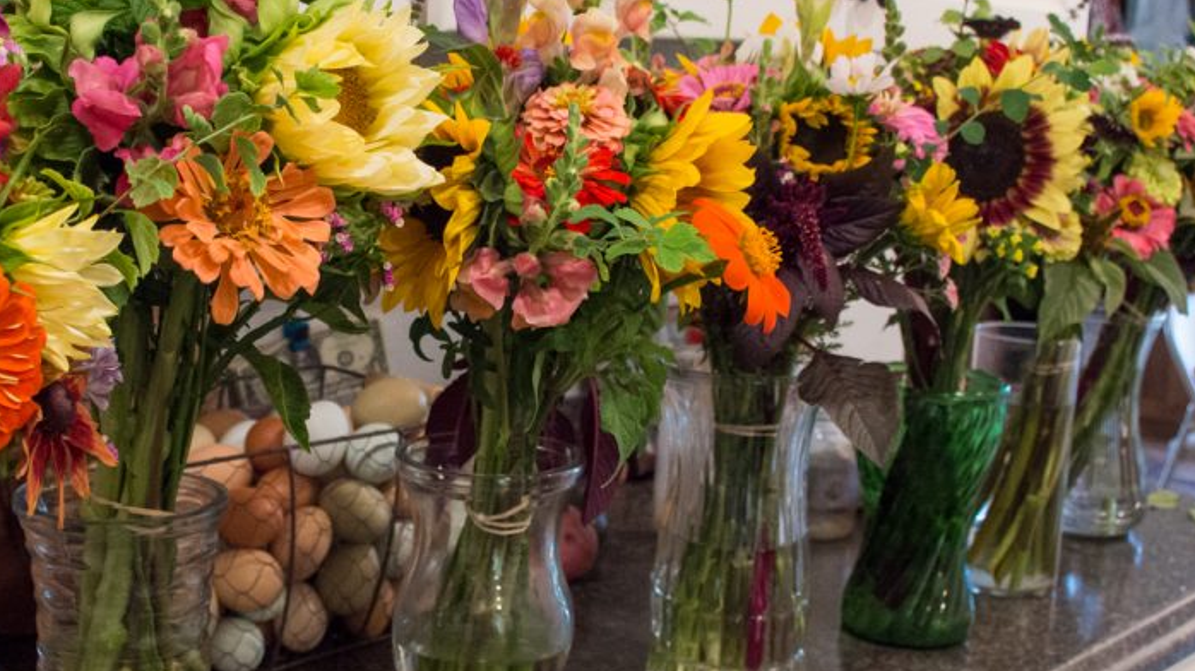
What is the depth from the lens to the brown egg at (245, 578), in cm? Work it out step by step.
Edges: (213, 583), (285, 583)
True span across the line of sight ≈ 5.0 cm
Apparent span = 285 - 213 = 72 px
Focal length ≈ 1560 px
Distance from the camera = focal length · true span / apparent span = 1560 · 5.0 / 72 = 108.3 cm
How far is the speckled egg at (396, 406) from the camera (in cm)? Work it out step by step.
Edges: (350, 407), (429, 407)
True span across the line of sight ≈ 6.0 cm
Apparent span = 429 - 350 = 79 px
Distance from the camera = focal length · true span / apparent span = 1560 · 6.0 / 79 = 118.5 cm
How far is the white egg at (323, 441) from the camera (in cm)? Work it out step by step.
Edges: (341, 404), (302, 474)
True span across the line of sight ≈ 5.7 cm
Apparent span = √((341 - 302)² + (474 - 404)²) = 80 px
Distance from the camera = focal length · true span / apparent span = 1560 · 5.7 / 80 = 111.2 cm
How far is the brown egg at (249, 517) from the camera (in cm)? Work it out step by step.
Edges: (222, 518), (284, 518)
True span across the line of sight ≈ 4.3 cm
Apparent span = 284 - 222 = 62 px
Distance from the camera = focal length · true span / apparent span = 1560 · 4.3 / 62 = 108.2 cm
